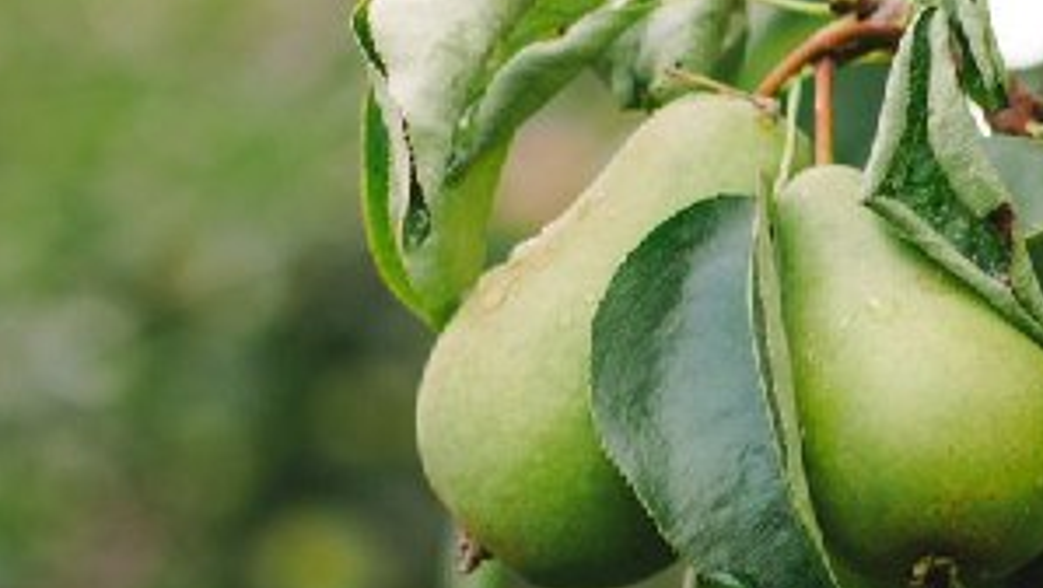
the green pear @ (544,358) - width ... 5.2 cm.
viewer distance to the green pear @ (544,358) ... 67.5 cm.
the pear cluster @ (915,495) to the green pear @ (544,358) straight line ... 7.5 cm.
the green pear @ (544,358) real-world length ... 8.1 cm.
